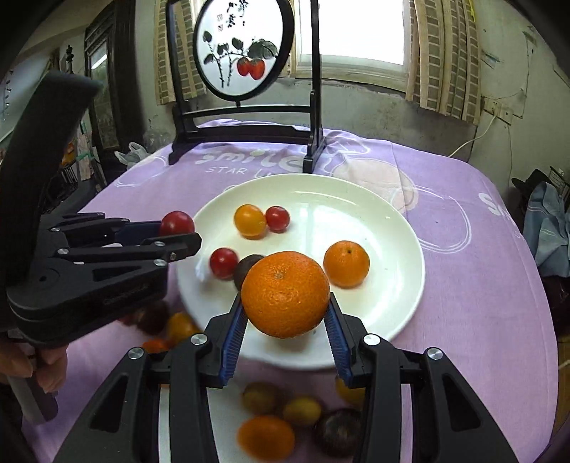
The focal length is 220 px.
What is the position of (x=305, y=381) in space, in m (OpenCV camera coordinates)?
(0.015, 0.110, 0.148)

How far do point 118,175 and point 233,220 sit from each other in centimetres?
168.7

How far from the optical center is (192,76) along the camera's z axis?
81.4 centimetres

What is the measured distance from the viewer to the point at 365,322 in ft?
0.566

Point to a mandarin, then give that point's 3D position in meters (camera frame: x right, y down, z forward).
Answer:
(346, 264), at (0.053, 0.019, 0.188)

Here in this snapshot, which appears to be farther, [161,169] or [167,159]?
[167,159]

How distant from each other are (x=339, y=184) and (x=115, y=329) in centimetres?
33.9

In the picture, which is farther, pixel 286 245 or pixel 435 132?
pixel 435 132

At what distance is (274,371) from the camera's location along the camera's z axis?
0.155 metres

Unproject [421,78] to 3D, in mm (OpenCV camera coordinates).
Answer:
(471, -571, 492)

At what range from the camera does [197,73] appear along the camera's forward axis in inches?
31.93

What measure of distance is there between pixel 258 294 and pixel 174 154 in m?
0.513

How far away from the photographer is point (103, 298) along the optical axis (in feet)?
0.197

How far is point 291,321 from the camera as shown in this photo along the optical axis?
94 millimetres

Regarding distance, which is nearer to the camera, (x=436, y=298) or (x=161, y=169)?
(x=436, y=298)

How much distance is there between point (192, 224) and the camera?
0.164 metres

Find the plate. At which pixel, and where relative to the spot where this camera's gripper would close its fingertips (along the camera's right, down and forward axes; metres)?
(392, 285), offset (0.103, 0.006, 0.067)

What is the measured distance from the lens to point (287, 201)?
0.297m

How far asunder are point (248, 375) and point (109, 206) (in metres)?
0.420
